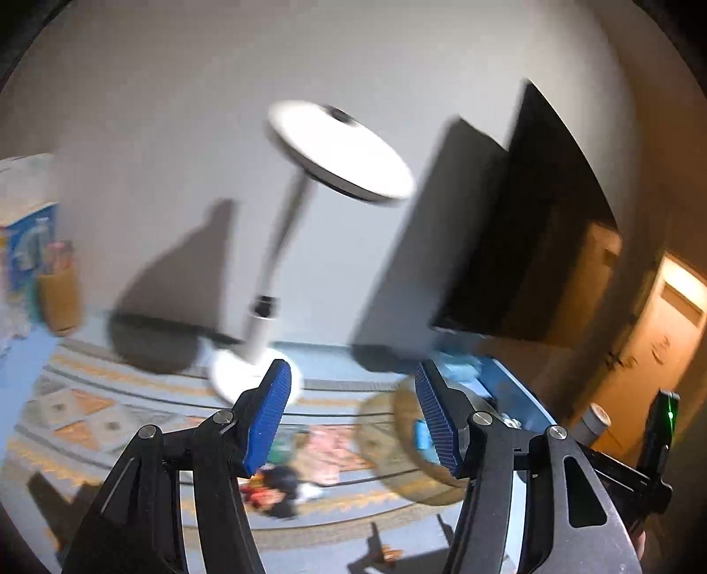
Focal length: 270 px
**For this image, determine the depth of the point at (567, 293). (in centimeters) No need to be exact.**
65 cm or so.

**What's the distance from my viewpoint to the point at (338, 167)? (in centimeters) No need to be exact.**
About 20 cm.

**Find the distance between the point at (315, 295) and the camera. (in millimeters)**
Close to 507 mm.

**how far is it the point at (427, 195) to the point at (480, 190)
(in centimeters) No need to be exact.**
14 cm

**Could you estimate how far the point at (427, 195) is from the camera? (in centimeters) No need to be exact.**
The point at (427, 195) sits about 48 cm away.

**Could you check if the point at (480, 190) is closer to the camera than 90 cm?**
Yes.

